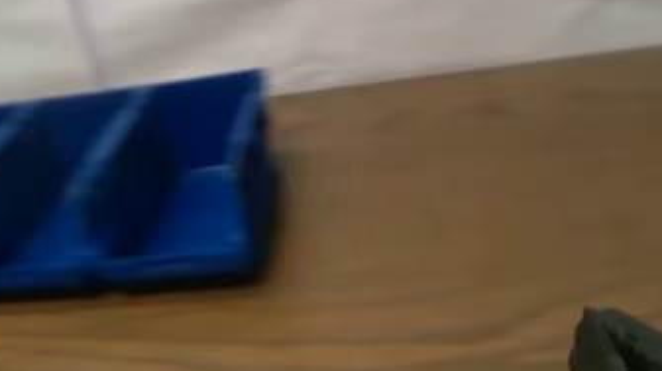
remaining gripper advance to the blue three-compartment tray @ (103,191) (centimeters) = 25.7
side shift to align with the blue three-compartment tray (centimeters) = left: 11.7
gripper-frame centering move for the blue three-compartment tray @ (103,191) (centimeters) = left: 11.7 / down: 16.2
